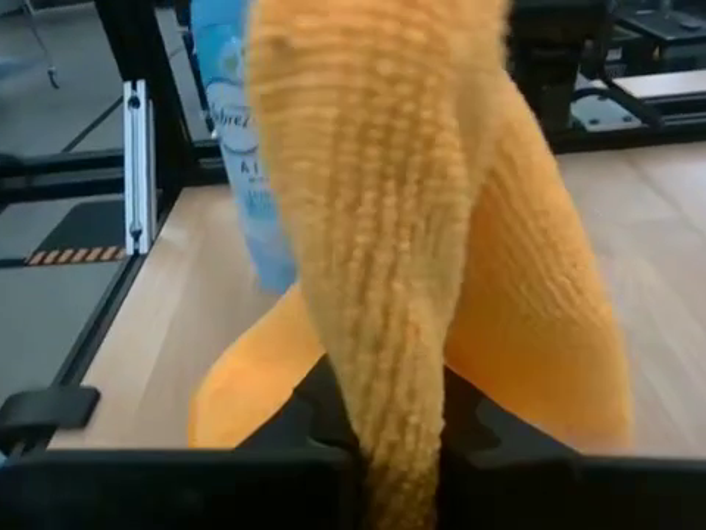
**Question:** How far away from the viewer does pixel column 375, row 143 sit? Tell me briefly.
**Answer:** Pixel column 375, row 143 has a depth from the camera of 6.5 cm.

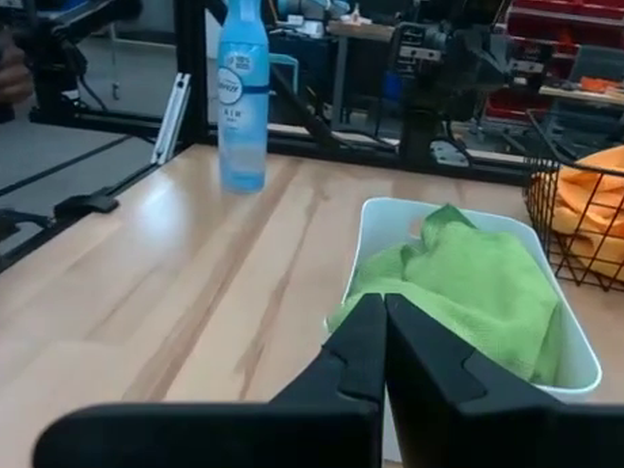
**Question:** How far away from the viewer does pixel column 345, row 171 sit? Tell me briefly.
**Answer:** Pixel column 345, row 171 has a depth from the camera of 66.0 cm.

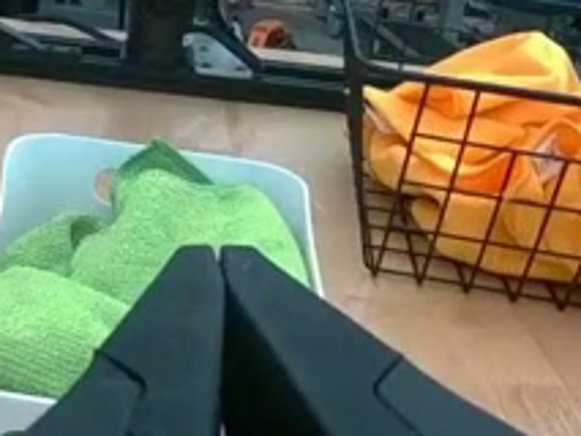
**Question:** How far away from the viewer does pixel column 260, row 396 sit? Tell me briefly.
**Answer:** Pixel column 260, row 396 has a depth from the camera of 8.5 cm.

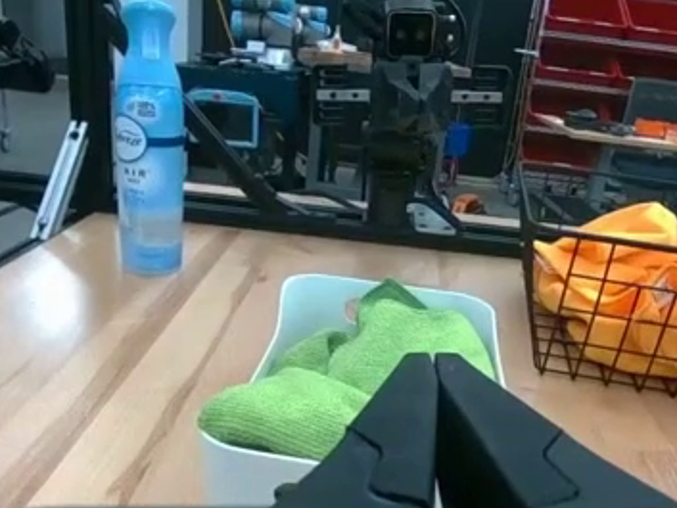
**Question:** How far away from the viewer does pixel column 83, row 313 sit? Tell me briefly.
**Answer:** Pixel column 83, row 313 has a depth from the camera of 51.6 cm.

